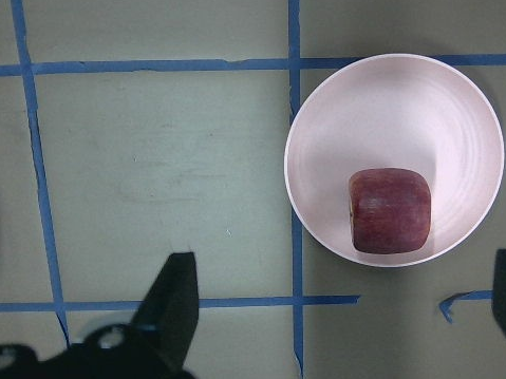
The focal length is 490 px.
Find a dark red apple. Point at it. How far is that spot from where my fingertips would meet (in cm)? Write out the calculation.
Where the fingertips would meet: pixel (344, 263), depth: about 15.9 cm
Dark red apple: pixel (390, 199), depth: about 39.7 cm
Ahead = object depth - fingertip depth = 39.7 - 15.9 = 23.8 cm
Right of the fingertips: about 5.4 cm
Down from the fingertips: about 0.6 cm
Straight-line distance = sqrt(ahead^2 + right^2 + down^2) = sqrt(23.8^2 + 5.4^2 + 0.6^2) = 24.4 cm
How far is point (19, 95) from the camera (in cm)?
44.7
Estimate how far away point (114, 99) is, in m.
0.450
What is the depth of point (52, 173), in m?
0.464
